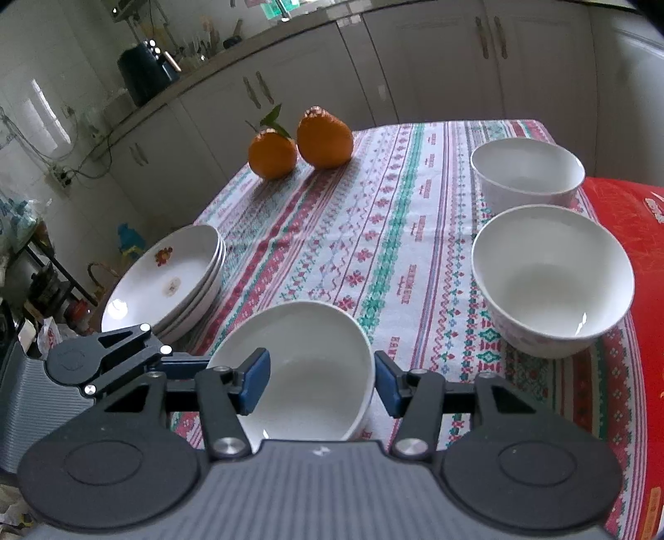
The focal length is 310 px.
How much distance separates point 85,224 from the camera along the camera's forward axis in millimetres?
1376

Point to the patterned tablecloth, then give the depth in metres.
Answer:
[374, 232], 0.304 metres

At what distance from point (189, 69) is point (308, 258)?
147.6cm

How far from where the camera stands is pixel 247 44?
81.6cm

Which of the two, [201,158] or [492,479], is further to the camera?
[201,158]

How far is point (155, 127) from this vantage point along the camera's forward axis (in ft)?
3.897

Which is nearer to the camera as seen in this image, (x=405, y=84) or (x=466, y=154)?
(x=466, y=154)

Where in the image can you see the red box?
(639, 232)

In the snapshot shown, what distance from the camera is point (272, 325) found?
0.600ft

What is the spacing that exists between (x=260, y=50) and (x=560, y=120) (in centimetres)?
106.2

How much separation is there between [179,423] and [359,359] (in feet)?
0.586

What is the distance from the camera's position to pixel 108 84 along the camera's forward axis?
4.373 feet

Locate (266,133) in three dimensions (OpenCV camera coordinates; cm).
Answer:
(-8.6, -23.4, 43.5)

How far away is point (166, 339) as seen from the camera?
26.5cm

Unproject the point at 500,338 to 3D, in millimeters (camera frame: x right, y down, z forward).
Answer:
(121, 37, 183)

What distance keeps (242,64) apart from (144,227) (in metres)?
1.264

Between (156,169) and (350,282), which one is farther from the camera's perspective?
(156,169)

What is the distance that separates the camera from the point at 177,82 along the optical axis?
97.6 cm

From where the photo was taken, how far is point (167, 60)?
3.261 ft
